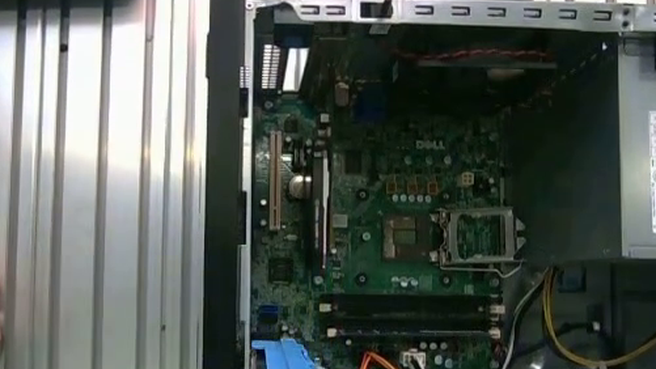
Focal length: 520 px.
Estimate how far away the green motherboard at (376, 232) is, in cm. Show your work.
Actual size ≈ 20.2 cm
Edges: (373, 350), (379, 121)
Apparent size = √((379 - 373)² + (350 - 121)²) = 229 px
Distance = focal length · actual size / apparent size = 520 · 20.2 / 229 = 45.9 cm
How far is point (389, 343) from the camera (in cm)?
44.0
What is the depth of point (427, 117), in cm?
46.3
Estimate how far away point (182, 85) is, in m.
0.483
